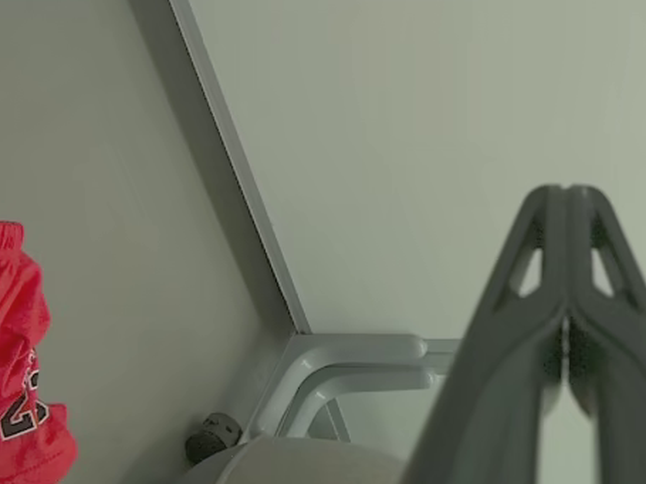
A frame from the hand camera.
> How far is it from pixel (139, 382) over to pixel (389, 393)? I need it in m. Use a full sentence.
A straight line from pixel (139, 382) to pixel (389, 393) would be 0.373 meters long.
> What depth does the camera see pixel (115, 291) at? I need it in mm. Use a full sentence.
The camera sees pixel (115, 291) at a depth of 808 millimeters.
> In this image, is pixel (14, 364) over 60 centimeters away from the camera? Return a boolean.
false
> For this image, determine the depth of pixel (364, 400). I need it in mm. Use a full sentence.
Pixel (364, 400) is at a depth of 1100 millimeters.
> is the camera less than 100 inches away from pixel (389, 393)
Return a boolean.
true
